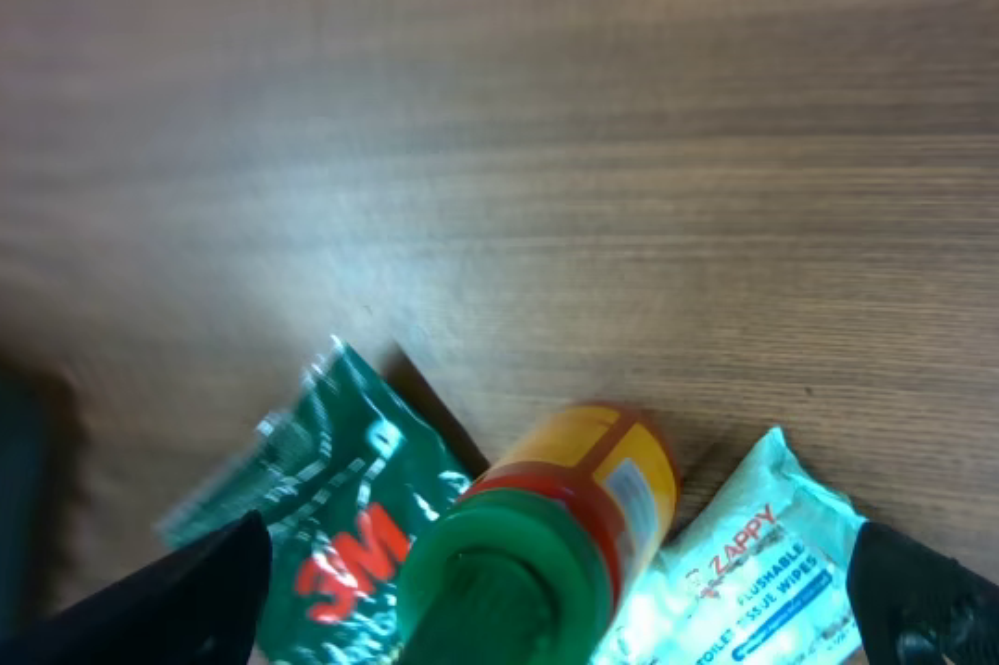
Prompt: How much should the claw move across and up or down to aim at the bottle (centimetres)? Roughly is fine. Positive means right and up.
Response: [-1, -4]

Prompt: Which direction, left or right, aligns the end effector with the packet near (349, 476)?
Response: left

Prompt: what's the forward distance to the bottle from the fingertips along the approach axis
Answer in centimetres. Roughly is fine.
Response: 3

Prompt: 6 centimeters forward along the gripper axis — would that still leave it short of the packet near (349, 476)? Answer yes or no.
Response: yes

